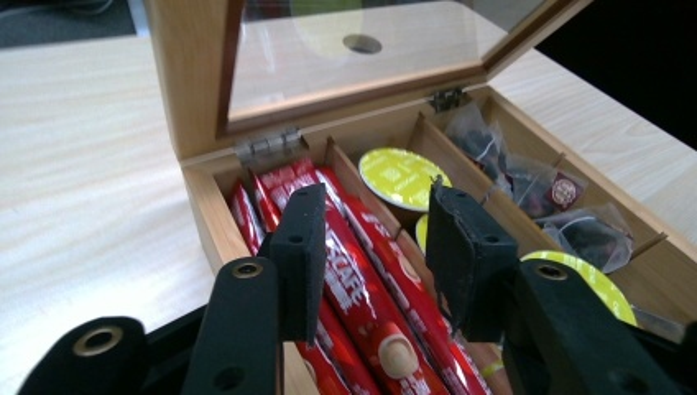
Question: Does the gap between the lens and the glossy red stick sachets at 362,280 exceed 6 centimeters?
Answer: yes

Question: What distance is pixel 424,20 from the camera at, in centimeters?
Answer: roughly 18.1 centimeters

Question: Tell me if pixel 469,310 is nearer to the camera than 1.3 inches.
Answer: no

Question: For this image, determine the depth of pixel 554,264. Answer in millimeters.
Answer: roughly 70 millimeters

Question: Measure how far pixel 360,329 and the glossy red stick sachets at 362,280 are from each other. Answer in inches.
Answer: roughly 0.7 inches

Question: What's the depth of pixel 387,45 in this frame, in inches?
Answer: roughly 7.2 inches

